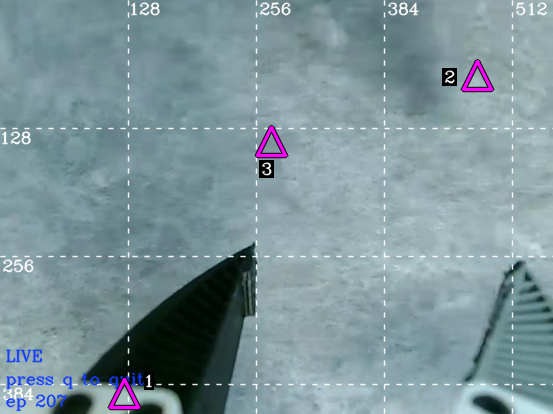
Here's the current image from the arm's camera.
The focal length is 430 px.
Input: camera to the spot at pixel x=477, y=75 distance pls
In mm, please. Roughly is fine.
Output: about 158 mm
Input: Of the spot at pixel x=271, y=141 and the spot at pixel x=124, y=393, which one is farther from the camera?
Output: the spot at pixel x=271, y=141
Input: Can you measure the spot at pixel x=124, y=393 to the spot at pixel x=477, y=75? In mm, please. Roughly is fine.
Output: about 152 mm
